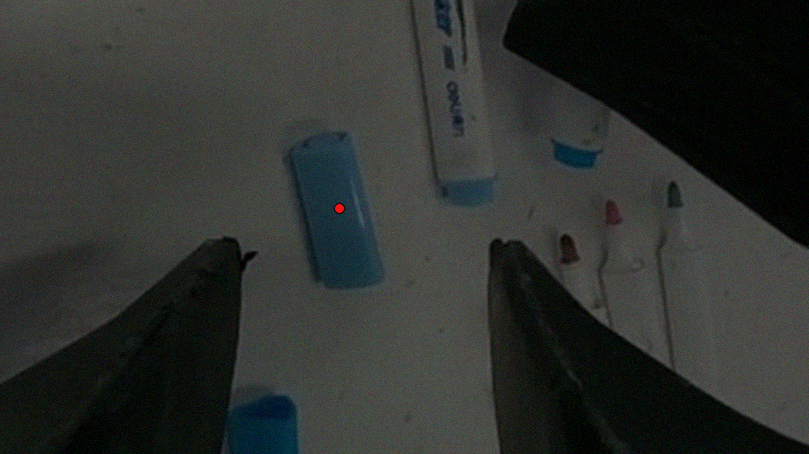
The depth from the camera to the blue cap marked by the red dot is 7 in.
